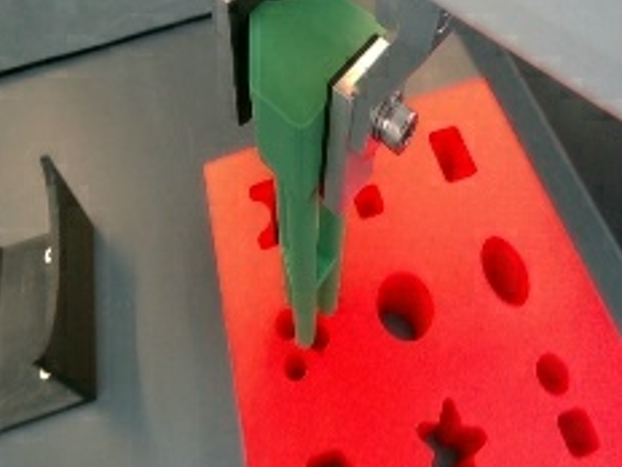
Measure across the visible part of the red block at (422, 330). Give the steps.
Real size ≈ 23.1 cm
Edge pixels: (231, 359), (602, 304)
Size in the image = √((602 − 231)² + (359 − 304)²) = 375 px
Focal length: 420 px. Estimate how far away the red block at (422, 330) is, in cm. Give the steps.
Distance = focal length × real size / size in the image = 420 × 23.1 / 375 = 25.9 cm
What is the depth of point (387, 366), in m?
0.252
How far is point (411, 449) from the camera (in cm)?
23.3
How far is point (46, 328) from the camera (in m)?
0.265
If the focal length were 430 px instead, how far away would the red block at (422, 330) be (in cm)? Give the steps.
Distance = focal length × real size / size in the image = 430 × 23.1 / 375 = 26.5 cm
